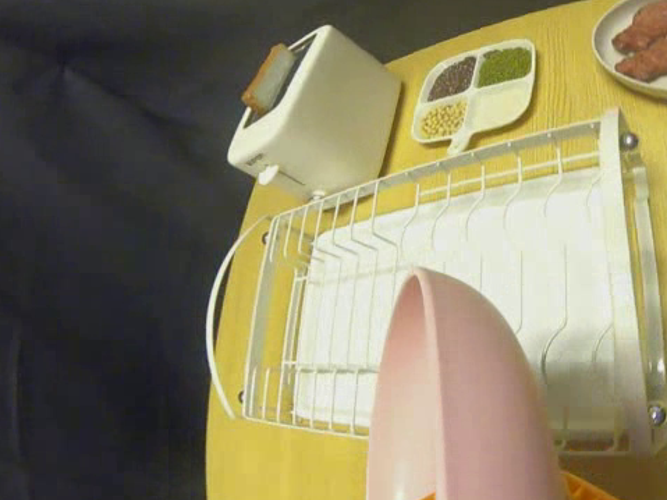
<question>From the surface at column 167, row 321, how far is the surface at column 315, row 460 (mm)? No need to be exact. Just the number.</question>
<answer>643</answer>
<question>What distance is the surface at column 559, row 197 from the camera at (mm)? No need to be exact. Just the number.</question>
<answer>352</answer>
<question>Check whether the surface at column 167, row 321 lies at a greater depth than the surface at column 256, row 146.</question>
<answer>yes</answer>
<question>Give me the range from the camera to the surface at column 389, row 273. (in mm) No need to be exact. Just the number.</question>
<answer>465</answer>
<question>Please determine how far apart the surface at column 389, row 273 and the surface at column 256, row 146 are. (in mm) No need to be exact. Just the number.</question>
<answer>216</answer>
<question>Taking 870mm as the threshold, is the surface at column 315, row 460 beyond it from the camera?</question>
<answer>no</answer>
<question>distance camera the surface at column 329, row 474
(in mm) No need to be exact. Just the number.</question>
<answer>440</answer>
